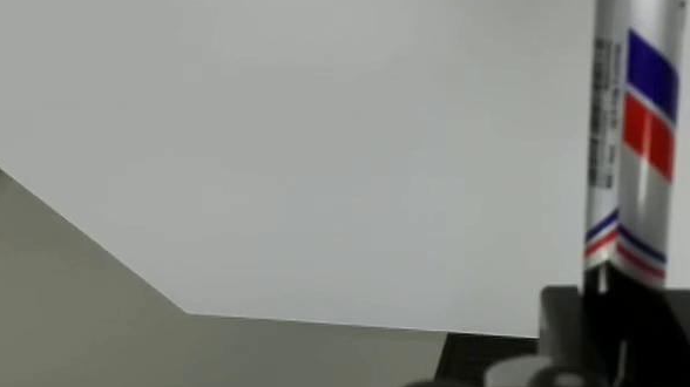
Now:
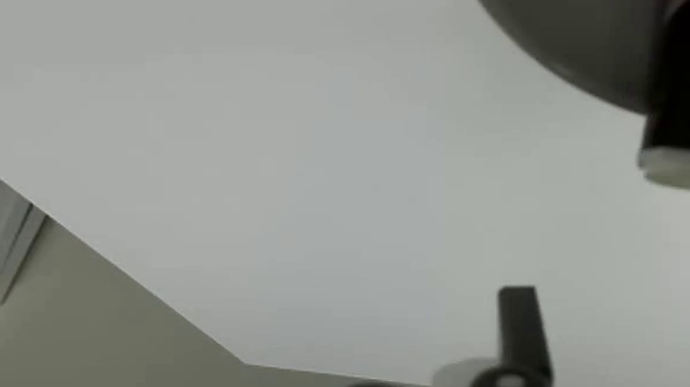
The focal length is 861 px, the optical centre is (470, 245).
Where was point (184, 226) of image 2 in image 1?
[122, 155]
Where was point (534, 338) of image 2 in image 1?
on the gripper
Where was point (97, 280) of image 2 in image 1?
[33, 249]
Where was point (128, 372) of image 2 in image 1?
[66, 340]
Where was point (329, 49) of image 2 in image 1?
out of view
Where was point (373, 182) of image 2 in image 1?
[317, 92]
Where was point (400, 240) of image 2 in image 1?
[345, 160]
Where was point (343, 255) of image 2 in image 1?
[287, 180]
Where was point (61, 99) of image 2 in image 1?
out of view
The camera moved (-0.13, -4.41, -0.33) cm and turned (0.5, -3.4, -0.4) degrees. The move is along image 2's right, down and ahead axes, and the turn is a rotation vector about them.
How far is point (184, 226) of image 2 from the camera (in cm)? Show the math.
In image 1: (122, 155)
Lens distortion: small
Corrected for the turn = (122, 155) rotated by (-0.5, 3.4, 0.4) degrees = (181, 162)
Parallax in y = 162 - 226 = -64 px
Pixels from centre = 162 - 245 = -83 px
Depth = (focal length * move down - pixels from centre * move ahead) / parallax = (861 * (-4.41) - (-83) * (-0.33)) / (-64) = (-3797.01 - 27.39) / (-64) = -3824.4 / (-64) = 59.8 cm
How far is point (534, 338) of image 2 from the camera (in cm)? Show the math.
In image 1: it moves with the camera, so can't triangulate
Estimated depth ~ 14.4 cm
